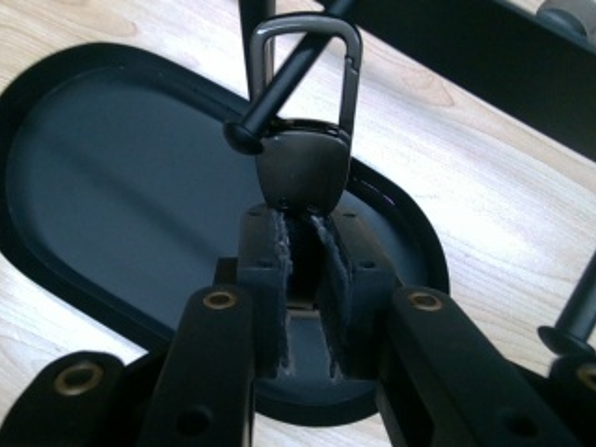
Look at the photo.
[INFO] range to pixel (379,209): 26.5 centimetres.
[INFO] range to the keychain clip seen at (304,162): 9.5 centimetres.
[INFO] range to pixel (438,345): 6.4 centimetres.
